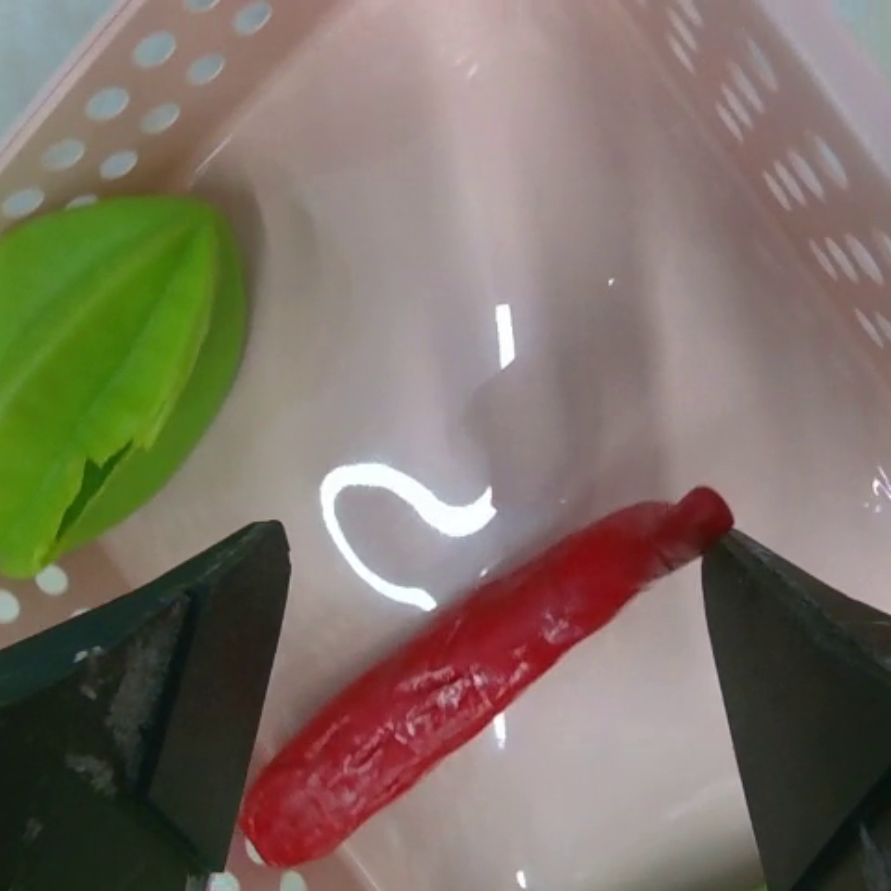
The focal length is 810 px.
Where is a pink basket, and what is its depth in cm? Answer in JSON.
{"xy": [635, 279], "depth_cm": 17.4}
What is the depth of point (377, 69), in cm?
17.6
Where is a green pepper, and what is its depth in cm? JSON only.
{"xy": [73, 357], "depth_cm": 16.2}
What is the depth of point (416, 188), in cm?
18.1
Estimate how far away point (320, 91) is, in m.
0.181
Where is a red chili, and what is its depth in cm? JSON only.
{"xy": [427, 697], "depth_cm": 18.4}
